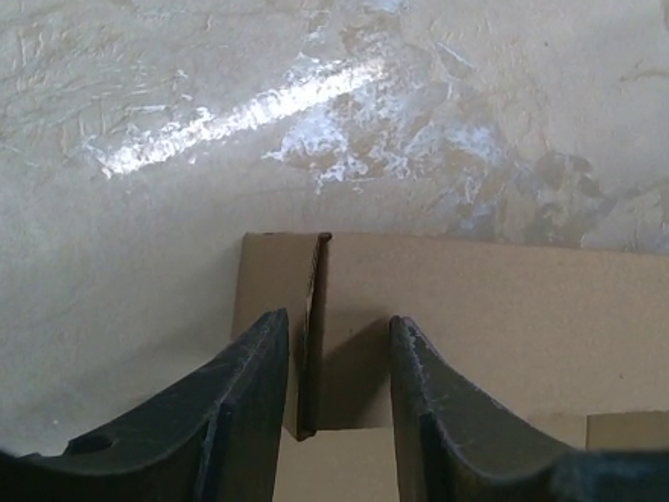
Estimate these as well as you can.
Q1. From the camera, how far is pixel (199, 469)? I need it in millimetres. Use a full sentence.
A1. Seen from the camera, pixel (199, 469) lies at a depth of 71 mm.

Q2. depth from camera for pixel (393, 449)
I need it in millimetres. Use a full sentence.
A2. The depth at pixel (393, 449) is 252 mm.

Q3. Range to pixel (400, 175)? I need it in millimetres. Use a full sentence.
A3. The range from the camera to pixel (400, 175) is 250 mm.

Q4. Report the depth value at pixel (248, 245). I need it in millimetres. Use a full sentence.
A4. From the look of it, pixel (248, 245) is 220 mm from the camera.

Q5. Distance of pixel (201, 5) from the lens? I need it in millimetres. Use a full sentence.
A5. In this image, the depth of pixel (201, 5) is roughly 220 mm.

